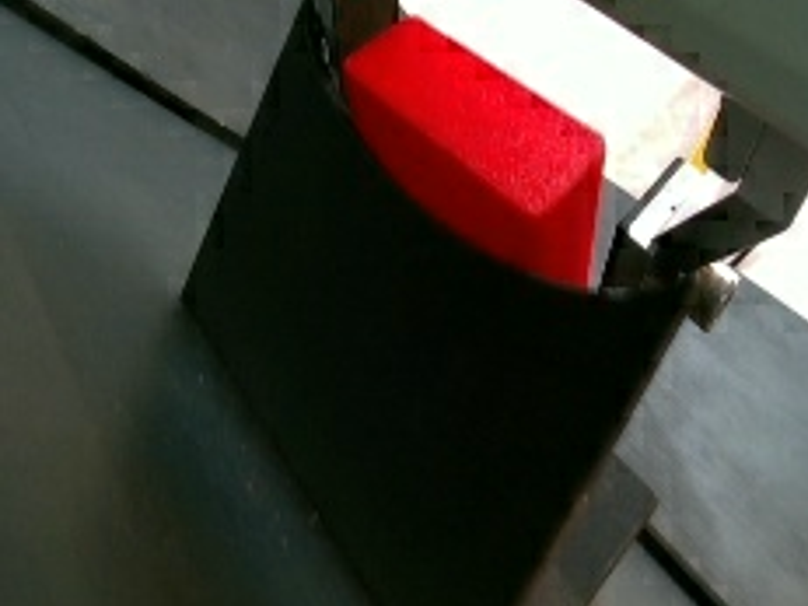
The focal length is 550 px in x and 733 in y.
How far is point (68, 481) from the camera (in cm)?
8.7
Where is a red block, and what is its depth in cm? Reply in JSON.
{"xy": [501, 166], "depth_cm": 11.1}
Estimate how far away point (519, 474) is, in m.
0.102
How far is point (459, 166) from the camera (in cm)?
11.4
